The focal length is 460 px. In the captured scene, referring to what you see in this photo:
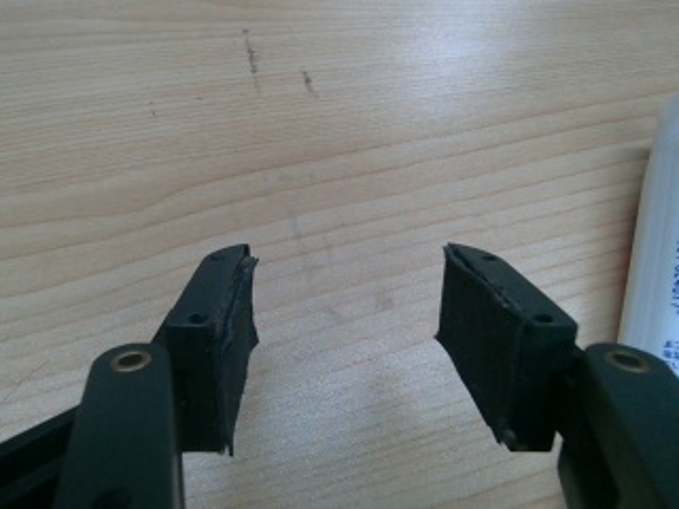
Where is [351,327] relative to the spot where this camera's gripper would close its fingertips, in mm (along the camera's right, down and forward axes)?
(4, 15, 27)

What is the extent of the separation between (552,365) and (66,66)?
0.207 metres

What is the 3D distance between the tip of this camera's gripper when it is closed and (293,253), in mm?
40

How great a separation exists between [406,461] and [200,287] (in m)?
0.078

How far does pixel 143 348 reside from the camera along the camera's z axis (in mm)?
68

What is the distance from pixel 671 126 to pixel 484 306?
12.8 cm

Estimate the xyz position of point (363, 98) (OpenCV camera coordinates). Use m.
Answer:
(0.010, -0.064, 0.190)

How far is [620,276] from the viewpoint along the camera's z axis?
160mm

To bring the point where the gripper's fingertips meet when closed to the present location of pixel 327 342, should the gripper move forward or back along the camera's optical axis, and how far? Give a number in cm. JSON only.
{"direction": "forward", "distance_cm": 2.3}

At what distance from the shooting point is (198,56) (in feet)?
0.633

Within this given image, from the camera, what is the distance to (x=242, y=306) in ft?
0.286

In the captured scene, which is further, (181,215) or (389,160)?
(389,160)

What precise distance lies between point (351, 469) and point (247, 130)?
0.406 ft

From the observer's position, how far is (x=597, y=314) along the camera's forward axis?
0.498ft

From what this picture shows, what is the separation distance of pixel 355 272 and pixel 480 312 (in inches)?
2.63

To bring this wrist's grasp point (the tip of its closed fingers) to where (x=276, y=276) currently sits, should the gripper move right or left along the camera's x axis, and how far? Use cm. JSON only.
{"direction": "left", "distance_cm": 2.0}

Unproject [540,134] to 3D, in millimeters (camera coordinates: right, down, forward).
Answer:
(79, -47, 189)

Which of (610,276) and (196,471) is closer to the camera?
(196,471)

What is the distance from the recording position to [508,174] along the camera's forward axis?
0.177 m

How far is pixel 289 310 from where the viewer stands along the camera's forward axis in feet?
0.463

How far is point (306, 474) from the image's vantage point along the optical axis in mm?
119

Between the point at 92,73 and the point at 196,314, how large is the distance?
16.1 centimetres

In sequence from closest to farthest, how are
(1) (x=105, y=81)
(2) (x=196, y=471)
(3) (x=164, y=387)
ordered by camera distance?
(3) (x=164, y=387) < (2) (x=196, y=471) < (1) (x=105, y=81)

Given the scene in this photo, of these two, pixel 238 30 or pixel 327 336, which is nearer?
pixel 327 336

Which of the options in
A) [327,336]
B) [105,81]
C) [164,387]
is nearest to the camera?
[164,387]

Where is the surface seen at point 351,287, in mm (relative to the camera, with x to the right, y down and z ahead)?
(3, 10, 147)

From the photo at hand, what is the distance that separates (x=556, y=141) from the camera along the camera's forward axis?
7.42 inches
